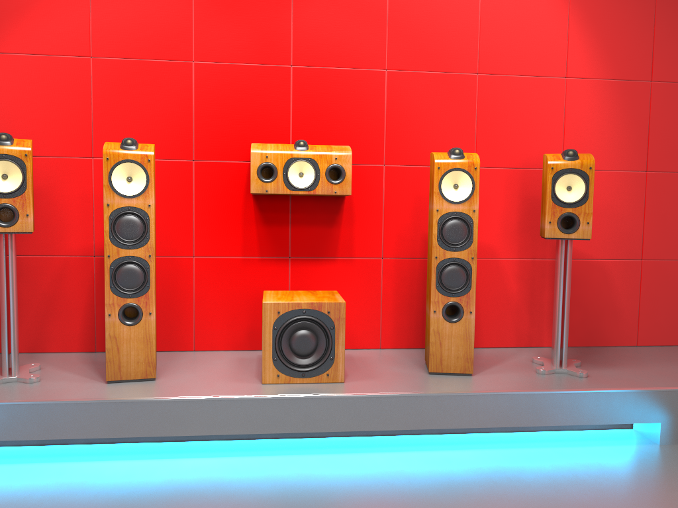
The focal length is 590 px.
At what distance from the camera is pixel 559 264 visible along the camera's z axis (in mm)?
2775

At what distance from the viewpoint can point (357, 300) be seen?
3.18m

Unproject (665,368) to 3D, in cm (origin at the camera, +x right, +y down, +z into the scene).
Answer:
(161, 57, 290)

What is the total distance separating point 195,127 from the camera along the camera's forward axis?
302cm

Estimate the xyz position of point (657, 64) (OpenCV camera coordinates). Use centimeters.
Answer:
(177, -106, 327)

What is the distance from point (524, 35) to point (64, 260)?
2.70m

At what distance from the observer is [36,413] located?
2265 mm

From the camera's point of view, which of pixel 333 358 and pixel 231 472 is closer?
pixel 231 472

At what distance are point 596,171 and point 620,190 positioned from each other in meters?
0.17

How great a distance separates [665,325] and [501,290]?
3.33ft

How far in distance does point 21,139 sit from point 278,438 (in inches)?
66.9

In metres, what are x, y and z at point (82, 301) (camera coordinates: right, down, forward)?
(-1.32, 0.24, 3.02)

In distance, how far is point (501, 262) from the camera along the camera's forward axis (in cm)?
325

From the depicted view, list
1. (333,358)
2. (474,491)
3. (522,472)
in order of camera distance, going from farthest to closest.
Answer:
(333,358) → (522,472) → (474,491)

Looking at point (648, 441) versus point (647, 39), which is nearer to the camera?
point (648, 441)

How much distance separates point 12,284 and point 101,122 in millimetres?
939

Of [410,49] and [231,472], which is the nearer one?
[231,472]

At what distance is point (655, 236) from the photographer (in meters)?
3.35

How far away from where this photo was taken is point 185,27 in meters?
2.97

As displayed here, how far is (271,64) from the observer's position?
304 centimetres

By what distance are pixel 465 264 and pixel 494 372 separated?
0.55 meters

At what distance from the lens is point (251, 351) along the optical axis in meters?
3.12

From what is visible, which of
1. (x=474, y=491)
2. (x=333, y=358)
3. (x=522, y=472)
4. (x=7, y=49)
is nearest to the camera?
(x=474, y=491)
